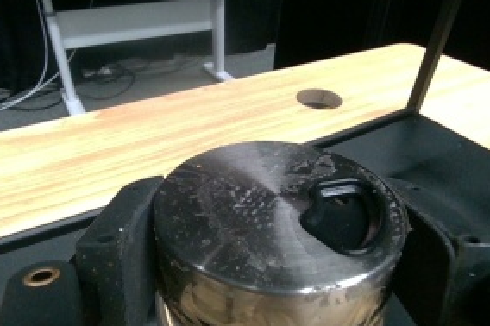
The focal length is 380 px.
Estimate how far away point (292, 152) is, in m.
0.089
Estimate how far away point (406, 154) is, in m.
0.310
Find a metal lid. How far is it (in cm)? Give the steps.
Pixel: (280, 221)
Endpoints: (157, 244), (402, 244)
Span in pixels = 402 - 157 = 245 px
Real span ~ 4.4 cm
Distance from the camera = focal length * real span / span in pixels = 380 * 4.4 / 245 = 6.8 cm
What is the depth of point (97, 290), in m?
0.068
